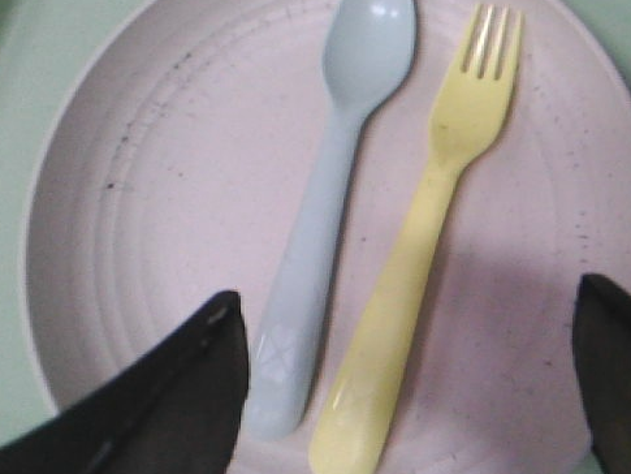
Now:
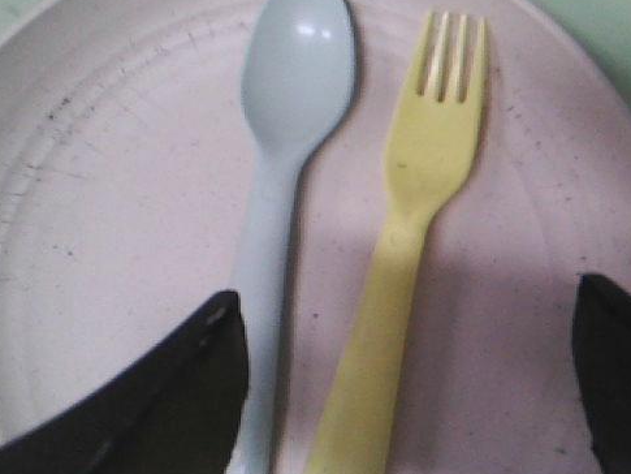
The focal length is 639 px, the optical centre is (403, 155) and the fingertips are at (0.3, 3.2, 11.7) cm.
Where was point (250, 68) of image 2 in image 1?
[331, 40]
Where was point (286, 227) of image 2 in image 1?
[347, 168]
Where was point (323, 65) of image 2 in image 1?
[389, 42]
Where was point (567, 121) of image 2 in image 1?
[582, 101]
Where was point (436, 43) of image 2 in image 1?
[481, 30]
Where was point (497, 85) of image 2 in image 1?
[528, 68]
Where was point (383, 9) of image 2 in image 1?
[441, 0]
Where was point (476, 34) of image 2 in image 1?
[514, 25]
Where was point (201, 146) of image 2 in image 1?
[287, 99]
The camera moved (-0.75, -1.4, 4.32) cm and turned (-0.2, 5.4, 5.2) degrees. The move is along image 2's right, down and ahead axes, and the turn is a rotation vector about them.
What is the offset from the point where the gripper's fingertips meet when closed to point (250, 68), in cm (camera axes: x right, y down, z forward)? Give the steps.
Match in image 1: (331, 40)
Lens distortion: small
Corrected for the turn = (331, 40) rotated by (0.2, -5.4, -5.2) degrees = (259, 46)
Shift in y = 46 - 68 = -22 px
Pixels from centre = 46 - 155 = -109 px
Depth = (focal length * move down - pixels from centre * move ahead) / shift = (639 * (-1.4) - (-109) * 4.32) / (-22) = (-894.6 - (-470.88)) / (-22) = -423.72 / (-22) = 19.3 cm
Right of the camera = (x - centre x) * depth / focal length = (250 - 403) * 19.3 / 639 = -4.6 cm
Down from the camera = (y - centre y) * depth / focal length = (68 - 155) * 19.3 / 639 = -2.6 cm
From the fingertips = (right, down, depth) - fingertips = (-4.6, -2.6, 19.3) - (0.3, 3.2, 11.7) = (-4.9, -5.8, 7.6) cm
Between the fingers? no
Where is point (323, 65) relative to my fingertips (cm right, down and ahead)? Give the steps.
Match in image 1: (389, 42)
Lens distortion: small
Corrected for the turn = (389, 42) rotated by (0.2, -5.4, -5.2) degrees = (318, 43)
Shift in y = 43 - 65 = -22 px
Pixels from centre = 43 - 155 = -112 px
Depth = (focal length * move down - pixels from centre * move ahead) / shift = (639 * (-1.4) - (-112) * 4.32) / (-22) = (-894.6 - (-483.84)) / (-22) = -410.76 / (-22) = 18.7 cm
Right of the camera = (x - centre x) * depth / focal length = (323 - 403) * 18.7 / 639 = -2.3 cm
Down from the camera = (y - centre y) * depth / focal length = (65 - 155) * 18.7 / 639 = -2.6 cm
From the fingertips = (right, down, depth) - fingertips = (-2.3, -2.6, 18.7) - (0.3, 3.2, 11.7) = (-2.6, -5.8, 7.0) cm
Between the fingers? no
